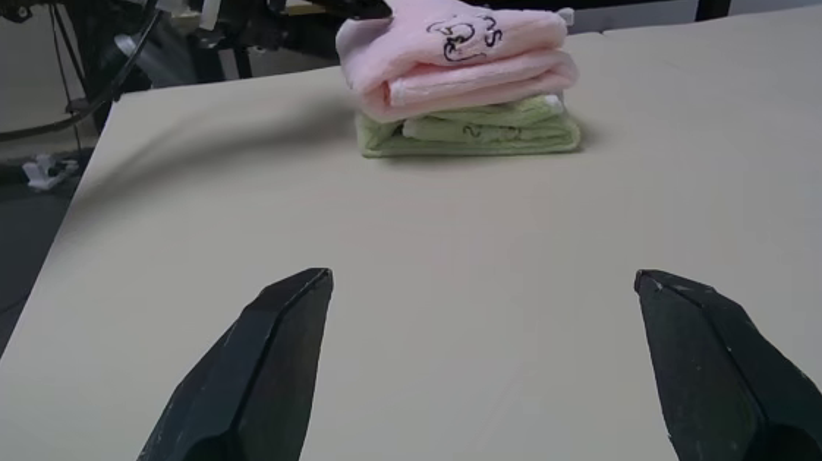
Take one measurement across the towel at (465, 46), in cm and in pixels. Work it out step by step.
Actual span ≈ 16.7 cm
Endpoints: (343, 68), (566, 29)
Span in the image = √((566 − 343)² + (68 − 29)²) = 226 px
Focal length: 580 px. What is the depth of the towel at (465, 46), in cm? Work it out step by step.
Depth = focal length × actual span / span in the image = 580 × 16.7 / 226 = 42.9 cm
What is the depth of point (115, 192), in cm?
42.9
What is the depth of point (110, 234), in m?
0.376
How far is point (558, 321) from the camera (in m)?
0.289
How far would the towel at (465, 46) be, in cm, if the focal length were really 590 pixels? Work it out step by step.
Depth = focal length × actual span / span in the image = 590 × 16.7 / 226 = 43.6 cm
